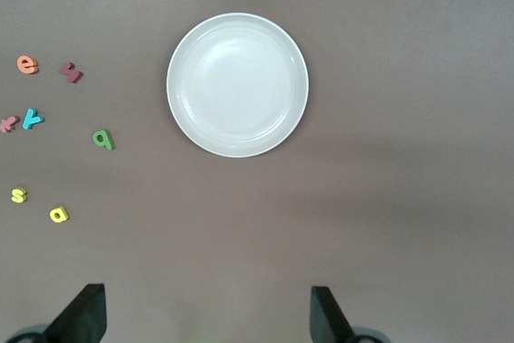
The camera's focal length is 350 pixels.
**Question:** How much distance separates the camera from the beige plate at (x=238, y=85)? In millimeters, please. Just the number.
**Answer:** 506

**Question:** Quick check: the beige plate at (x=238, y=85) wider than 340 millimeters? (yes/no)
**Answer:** No

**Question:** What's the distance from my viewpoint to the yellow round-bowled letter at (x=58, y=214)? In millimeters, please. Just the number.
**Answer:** 592

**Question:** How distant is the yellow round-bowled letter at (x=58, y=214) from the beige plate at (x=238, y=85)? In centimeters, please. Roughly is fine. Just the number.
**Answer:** 38

